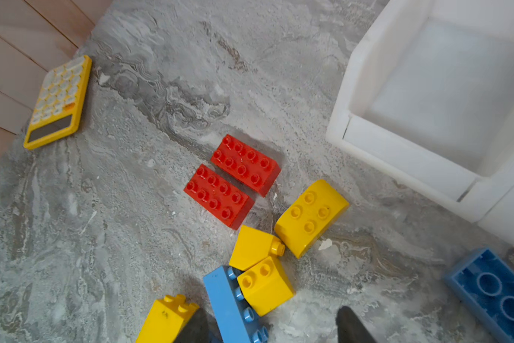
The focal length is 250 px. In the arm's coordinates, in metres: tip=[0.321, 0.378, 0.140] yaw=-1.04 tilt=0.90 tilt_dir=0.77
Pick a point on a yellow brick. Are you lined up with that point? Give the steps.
Yellow brick: at (265, 286)
Where the gripper would land, going straight down: (311, 304)
Offset right in the image: about -0.030 m
Offset up in the image: about 0.012 m
Image right, in the arm's axes = (cos(yaw), sin(yaw)) = (cos(-1.04), sin(-1.04)) = (0.506, -0.862)
Image up, in the arm's axes = (-sin(yaw), cos(yaw)) = (0.862, 0.506)
Move = offset right * image right + offset up * image up = -0.030 * (0.506, -0.862) + 0.012 * (0.862, 0.506) = (-0.005, 0.032) m
New position = tip + move = (0.321, 0.378) + (-0.005, 0.032) = (0.316, 0.410) m
Length of the move = sqrt((-0.005)^2 + 0.032^2) = 0.032 m
Lined up (within 0.02 m)? 0.032 >= 0.02, so no
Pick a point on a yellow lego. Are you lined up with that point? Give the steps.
Yellow lego: at (315, 211)
Where the gripper would land, going straight down: (311, 304)
Offset right in the image: about 0.010 m
Offset up in the image: about 0.066 m
Image right, in the arm's axes = (cos(yaw), sin(yaw)) = (cos(-1.04), sin(-1.04)) = (0.506, -0.862)
Image up, in the arm's axes = (-sin(yaw), cos(yaw)) = (0.862, 0.506)
Move = offset right * image right + offset up * image up = 0.010 * (0.506, -0.862) + 0.066 * (0.862, 0.506) = (0.062, 0.025) m
New position = tip + move = (0.321, 0.378) + (0.062, 0.025) = (0.383, 0.403) m
Length of the move = sqrt(0.062^2 + 0.025^2) = 0.067 m
Lined up (within 0.02 m)? 0.067 >= 0.02, so no
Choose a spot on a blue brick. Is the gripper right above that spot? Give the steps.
Blue brick: at (245, 335)
Where the gripper would land, going straight down: (311, 304)
Offset right in the image: about -0.045 m
Offset up in the image: about -0.019 m
Image right, in the arm's axes = (cos(yaw), sin(yaw)) = (cos(-1.04), sin(-1.04)) = (0.506, -0.862)
Image up, in the arm's axes = (-sin(yaw), cos(yaw)) = (0.862, 0.506)
Move = offset right * image right + offset up * image up = -0.045 * (0.506, -0.862) + (-0.019) * (0.862, 0.506) = (-0.039, 0.029) m
New position = tip + move = (0.321, 0.378) + (-0.039, 0.029) = (0.282, 0.407) m
Length of the move = sqrt((-0.039)^2 + 0.029^2) = 0.049 m
Lined up (within 0.02 m)? 0.049 >= 0.02, so no
